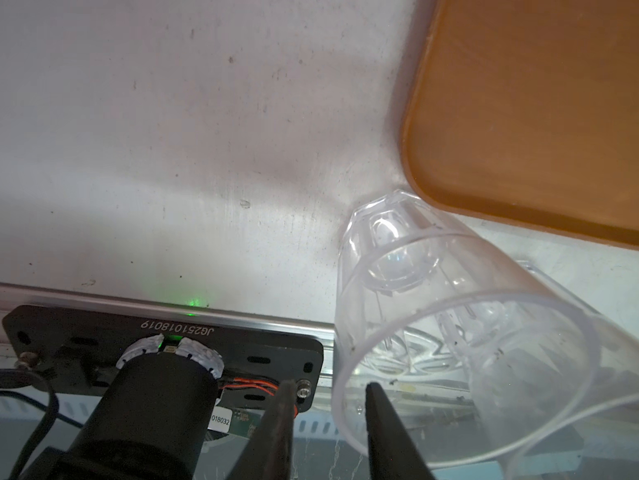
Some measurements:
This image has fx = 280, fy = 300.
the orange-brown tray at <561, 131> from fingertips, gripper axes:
Right by 11.4 cm, then up by 7.3 cm, then forward by 7.9 cm
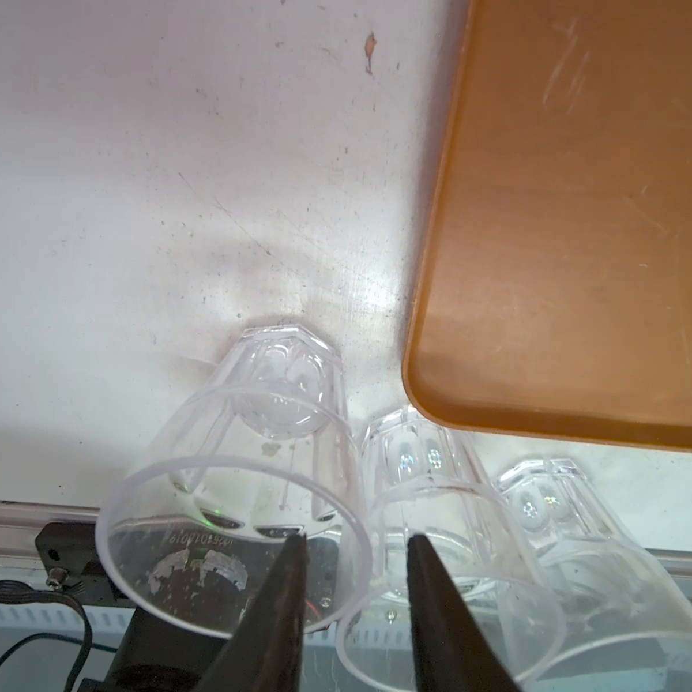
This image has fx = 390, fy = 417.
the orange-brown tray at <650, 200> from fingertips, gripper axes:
Right by 11.8 cm, then up by 6.6 cm, then forward by 9.6 cm
